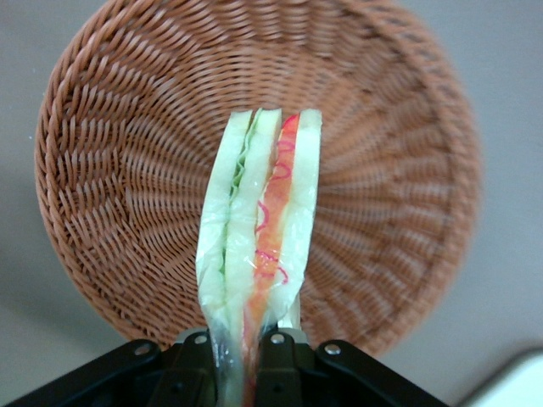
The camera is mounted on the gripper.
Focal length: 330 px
Quick one: depth of the basket at pixel (119, 170), in cm? Answer in a sentence.
Answer:
Along the camera's viewing axis, the basket at pixel (119, 170) is 26.3 cm out.
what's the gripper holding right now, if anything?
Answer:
it's holding a sandwich by its clear wrapper.
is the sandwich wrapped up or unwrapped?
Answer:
it's wrapped in clear plastic.
how far between the spot at (530, 104) and the sandwich at pixel (258, 245)
Measure in cm. Answer in a sentence.
Answer:
The spot at (530, 104) and the sandwich at pixel (258, 245) are 24.1 cm apart.
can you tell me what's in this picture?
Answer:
a black gripper has a plastic-wrapped sandwich over a round brown woven basket on a grey surface.
Checking: how far is the sandwich at pixel (258, 245) from my camera right now, in cm? Answer in a sentence.
Answer:
The distance between the lens and the sandwich at pixel (258, 245) is 13.0 cm.
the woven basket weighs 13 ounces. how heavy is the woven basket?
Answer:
it weighs 13 ounces.
